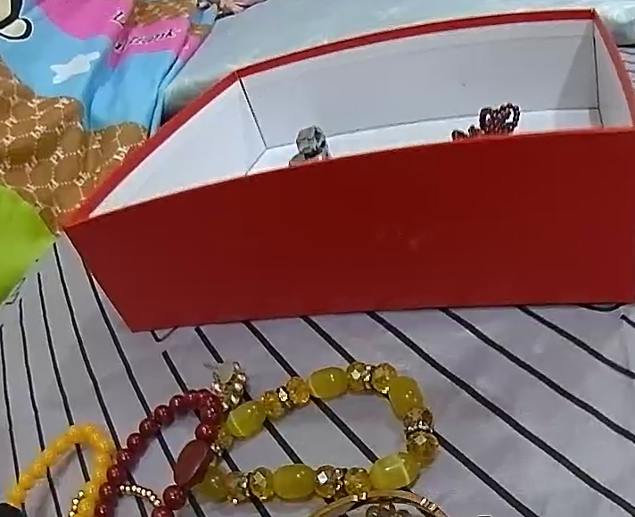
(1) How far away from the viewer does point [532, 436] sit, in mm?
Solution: About 142mm.
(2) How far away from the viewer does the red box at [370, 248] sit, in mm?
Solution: About 188mm.
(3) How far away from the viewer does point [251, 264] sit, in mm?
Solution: About 210mm.
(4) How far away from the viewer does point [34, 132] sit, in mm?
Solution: About 513mm.
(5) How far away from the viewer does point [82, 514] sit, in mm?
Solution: About 176mm.
